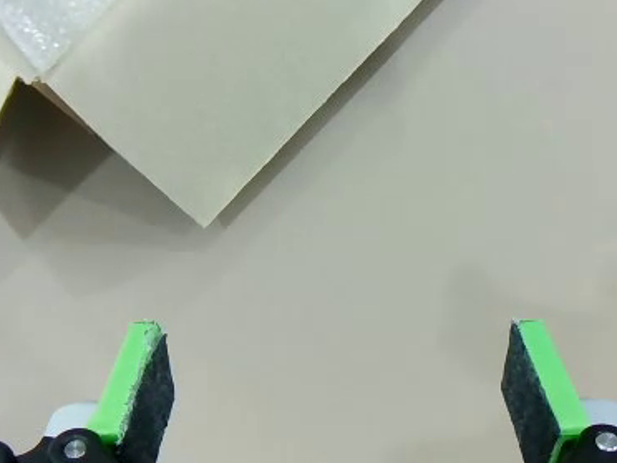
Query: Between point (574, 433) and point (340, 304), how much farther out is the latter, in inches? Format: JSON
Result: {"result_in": 10.5}
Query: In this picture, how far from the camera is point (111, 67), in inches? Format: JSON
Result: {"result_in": 11.6}
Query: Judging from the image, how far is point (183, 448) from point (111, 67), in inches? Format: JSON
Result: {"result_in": 9.0}
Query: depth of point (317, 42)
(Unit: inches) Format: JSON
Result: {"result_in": 12.9}
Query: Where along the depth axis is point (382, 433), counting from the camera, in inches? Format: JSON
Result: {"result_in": 13.7}
